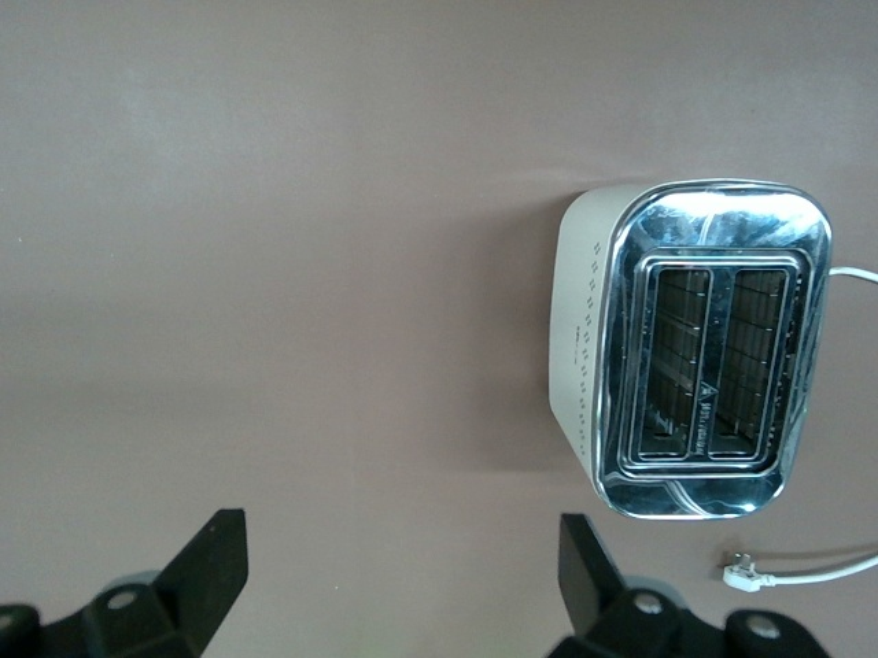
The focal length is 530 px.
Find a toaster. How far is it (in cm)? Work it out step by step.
Position in the image: (690, 284)
Opposite edges: (672, 516), (698, 182)
Size in the image = √((698 - 672)² + (516 - 182)²) = 335 px
Actual size ≈ 24.1 cm
Distance = focal length · actual size / size in the image = 530 · 24.1 / 335 = 38.1 cm
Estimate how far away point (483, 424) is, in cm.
56.7
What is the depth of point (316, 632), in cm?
62.6
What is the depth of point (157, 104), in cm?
48.4
